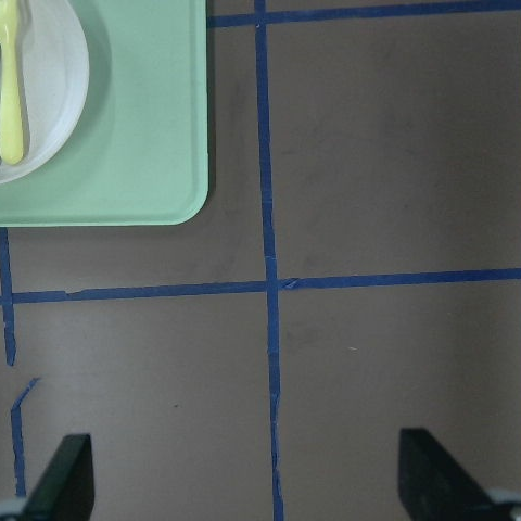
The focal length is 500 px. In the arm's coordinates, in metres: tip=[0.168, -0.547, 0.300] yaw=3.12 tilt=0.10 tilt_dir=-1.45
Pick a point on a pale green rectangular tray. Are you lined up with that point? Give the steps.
Pale green rectangular tray: at (131, 165)
Where the gripper would land: (226, 321)
Offset right in the image ≈ -0.081 m
Offset up in the image ≈ 0.144 m
Image right, in the arm's axes = (cos(yaw), sin(yaw)) = (cos(3.12), sin(3.12)) = (-1.000, 0.022)
Image up, in the arm's axes = (-sin(yaw), cos(yaw)) = (-0.022, -1.000)
Move = offset right × image right + offset up × image up = -0.081 × (-1.000, 0.022) + 0.144 × (-0.022, -1.000) = (0.078, -0.146) m
Goal = tip + move = (0.168, -0.547) + (0.078, -0.146) = (0.246, -0.693) m
Distance to move = √(0.078² + (-0.146)²) = 0.166 m
Lined up (within 0.02 m)? 0.166 ≥ 0.02, so no
